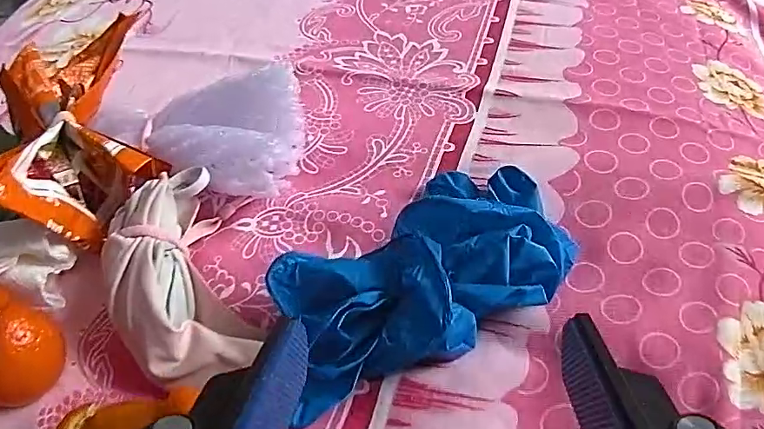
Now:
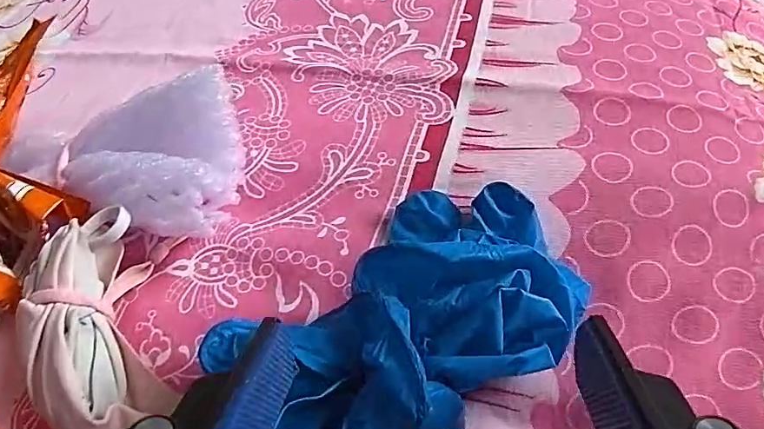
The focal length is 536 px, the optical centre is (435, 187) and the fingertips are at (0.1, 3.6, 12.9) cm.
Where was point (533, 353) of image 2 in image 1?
[530, 289]
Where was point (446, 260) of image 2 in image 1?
[469, 211]
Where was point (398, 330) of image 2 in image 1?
[433, 257]
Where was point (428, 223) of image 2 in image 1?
[453, 194]
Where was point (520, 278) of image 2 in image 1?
[523, 230]
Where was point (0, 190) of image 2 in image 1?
[92, 148]
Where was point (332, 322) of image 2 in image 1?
[376, 257]
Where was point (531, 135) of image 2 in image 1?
[537, 134]
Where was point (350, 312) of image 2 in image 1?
[392, 248]
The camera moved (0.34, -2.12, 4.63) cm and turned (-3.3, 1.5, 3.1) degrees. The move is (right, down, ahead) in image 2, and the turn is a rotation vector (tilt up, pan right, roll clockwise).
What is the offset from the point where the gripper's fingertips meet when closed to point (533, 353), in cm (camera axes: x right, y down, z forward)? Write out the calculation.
In image 1: (530, 289)
Lens distortion: small
Corrected for the turn = (530, 289) rotated by (3.3, -1.5, -3.1) degrees = (519, 252)
Disparity in y = 252 - 353 = -101 px
Pixels from centre = 252 - 187 = 65 px
Depth = (focal length * move down - pixels from centre * move ahead) / disparity = (536 * (-2.12) - 65 * 4.63) / (-101) = (-1136.32 - 300.95) / (-101) = -1437.27 / (-101) = 14.2 cm
Right of the camera ≈ 2.7 cm
Down from the camera ≈ 4.6 cm
Offset = (right, down, depth) - fingertips = (2.7, 4.6, 14.2) - (0.1, 3.6, 12.9) = (2.6, 1.0, 1.3) cm
If I closed now, would that point be between the fingertips? maybe
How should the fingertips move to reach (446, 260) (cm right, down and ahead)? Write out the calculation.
In image 1: (469, 211)
Lens distortion: small
Corrected for the turn = (469, 211) rotated by (3.3, -1.5, -3.1) degrees = (455, 179)
Disparity in y = 179 - 260 = -81 px
Pixels from centre = 179 - 187 = -8 px
Depth = (focal length * move down - pixels from centre * move ahead) / disparity = (536 * (-2.12) - (-8) * 4.63) / (-81) = (-1136.32 - (-37.04)) / (-81) = -1099.28 / (-81) = 13.6 cm
Right of the camera = (x - centre x) * depth / focal length = (446 - 435) * 13.6 / 536 = 0.3 cm
Down from the camera = (y - centre y) * depth / focal length = (260 - 187) * 13.6 / 536 = 1.9 cm
Offset = (right, down, depth) - fingertips = (0.3, 1.9, 13.6) - (0.1, 3.6, 12.9) = (0.2, -1.7, 0.7) cm
If I closed now, would that point be between the fingertips? maybe
